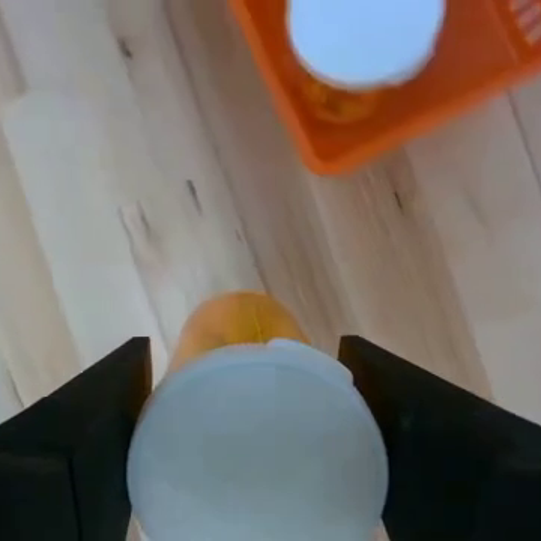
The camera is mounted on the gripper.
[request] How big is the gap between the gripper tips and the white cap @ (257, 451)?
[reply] 1.2 inches
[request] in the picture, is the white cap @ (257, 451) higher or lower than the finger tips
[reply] lower
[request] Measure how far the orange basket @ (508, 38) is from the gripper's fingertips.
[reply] 7.3 inches
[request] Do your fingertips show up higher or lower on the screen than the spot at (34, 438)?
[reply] higher
